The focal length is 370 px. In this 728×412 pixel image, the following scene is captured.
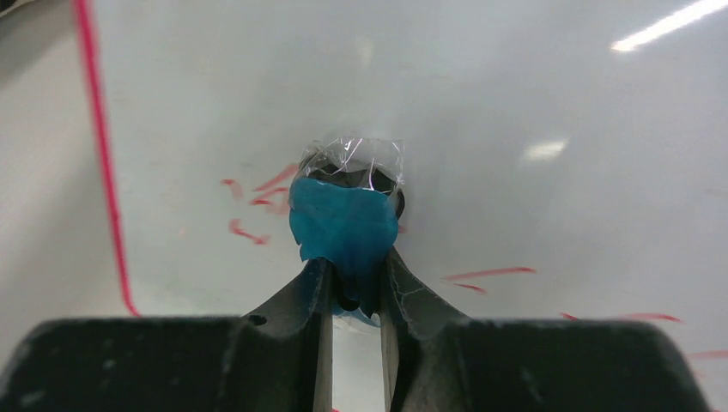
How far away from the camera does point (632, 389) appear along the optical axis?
0.031 meters

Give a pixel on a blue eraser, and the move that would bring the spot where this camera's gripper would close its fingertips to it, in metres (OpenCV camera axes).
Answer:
(343, 225), offset (-0.004, -0.011, -0.035)

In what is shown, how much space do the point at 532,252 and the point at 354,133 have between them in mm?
181

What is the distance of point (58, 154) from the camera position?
0.287m

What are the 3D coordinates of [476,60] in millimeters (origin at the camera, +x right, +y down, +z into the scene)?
(104, -135, 339)

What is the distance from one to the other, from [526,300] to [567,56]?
23.2cm

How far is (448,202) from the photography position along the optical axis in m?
0.312

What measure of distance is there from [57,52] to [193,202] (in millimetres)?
167

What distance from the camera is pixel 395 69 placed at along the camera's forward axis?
1.078ft

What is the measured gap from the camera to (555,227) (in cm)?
31.8

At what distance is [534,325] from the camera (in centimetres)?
3.4

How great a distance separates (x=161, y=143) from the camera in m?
0.296

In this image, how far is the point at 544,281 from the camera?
0.309 metres

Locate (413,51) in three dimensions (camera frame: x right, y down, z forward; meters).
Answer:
(0.046, -0.140, 0.333)

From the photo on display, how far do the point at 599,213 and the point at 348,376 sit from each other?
25.5 cm
